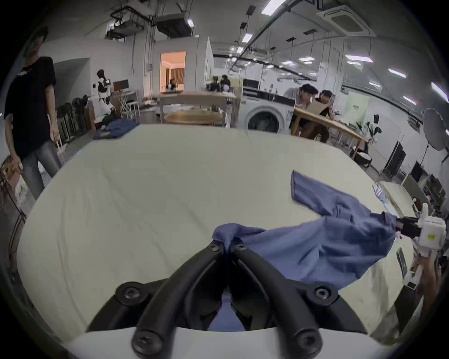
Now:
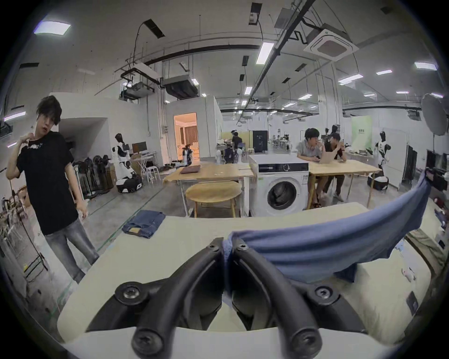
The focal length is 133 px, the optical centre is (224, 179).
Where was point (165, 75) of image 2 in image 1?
[158, 12]
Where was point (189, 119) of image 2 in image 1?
[177, 60]
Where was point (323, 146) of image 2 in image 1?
[313, 97]
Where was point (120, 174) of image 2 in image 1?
[98, 111]
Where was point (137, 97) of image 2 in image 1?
[123, 35]
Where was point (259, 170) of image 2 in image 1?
[243, 94]
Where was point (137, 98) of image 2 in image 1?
[124, 37]
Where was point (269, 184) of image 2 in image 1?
[252, 110]
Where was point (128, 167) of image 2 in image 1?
[108, 103]
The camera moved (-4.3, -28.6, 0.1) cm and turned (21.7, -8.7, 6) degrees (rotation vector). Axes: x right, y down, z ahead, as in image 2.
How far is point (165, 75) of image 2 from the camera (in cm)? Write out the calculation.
In image 1: (158, 12)
Lens distortion: too large to triangulate
Depth by eye ≈ 430.9 cm
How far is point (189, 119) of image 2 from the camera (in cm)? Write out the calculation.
In image 1: (177, 60)
Lens distortion: too large to triangulate
Depth by eye ≈ 587.3 cm
